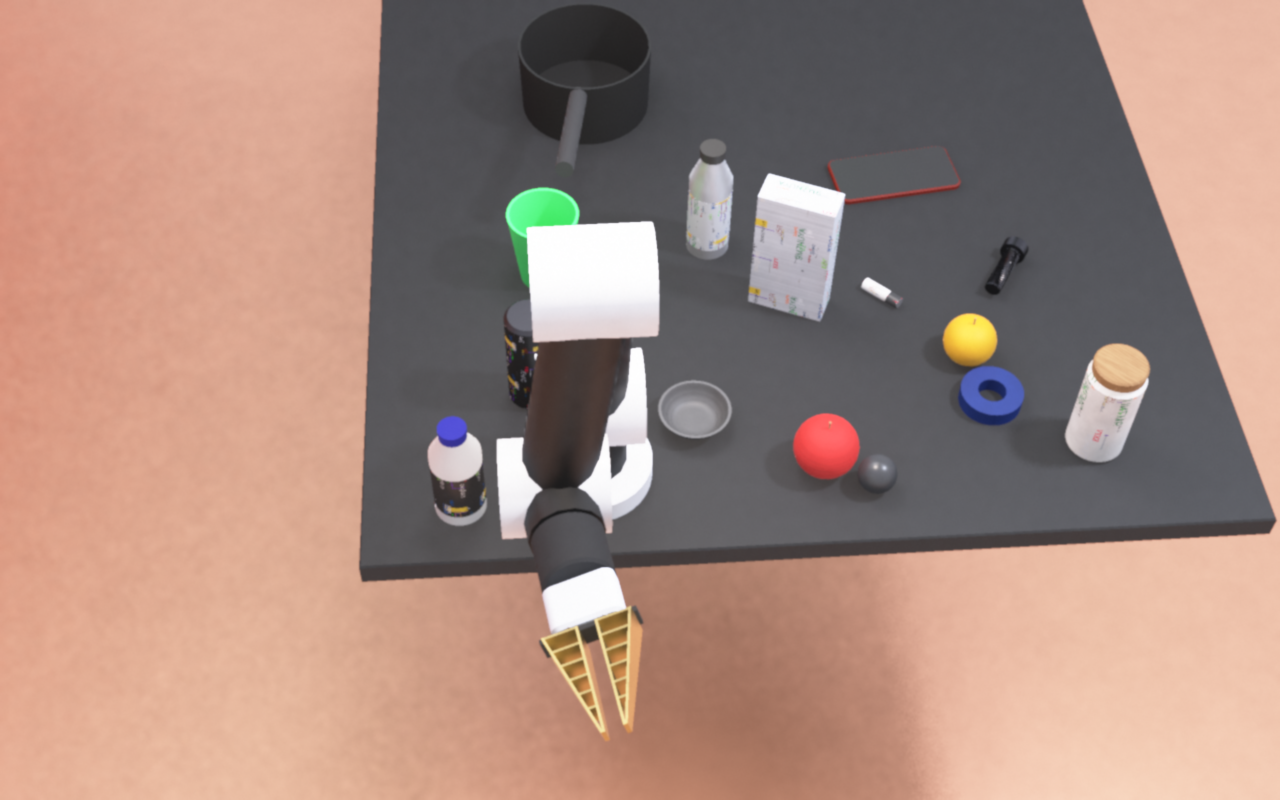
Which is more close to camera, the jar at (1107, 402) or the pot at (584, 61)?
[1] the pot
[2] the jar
[2] the jar
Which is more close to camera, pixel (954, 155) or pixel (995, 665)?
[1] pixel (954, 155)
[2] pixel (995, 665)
[1] pixel (954, 155)
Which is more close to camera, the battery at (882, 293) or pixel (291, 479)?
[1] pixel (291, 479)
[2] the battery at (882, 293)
[2] the battery at (882, 293)
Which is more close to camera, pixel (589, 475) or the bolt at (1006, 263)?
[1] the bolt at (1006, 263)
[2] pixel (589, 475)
[2] pixel (589, 475)
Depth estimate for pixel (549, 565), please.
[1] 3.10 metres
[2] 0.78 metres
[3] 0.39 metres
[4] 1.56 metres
[4] 1.56 metres
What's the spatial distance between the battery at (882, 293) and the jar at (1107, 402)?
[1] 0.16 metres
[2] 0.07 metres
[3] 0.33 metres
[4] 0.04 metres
[3] 0.33 metres
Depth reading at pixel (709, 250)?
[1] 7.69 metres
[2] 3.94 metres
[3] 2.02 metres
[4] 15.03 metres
[3] 2.02 metres
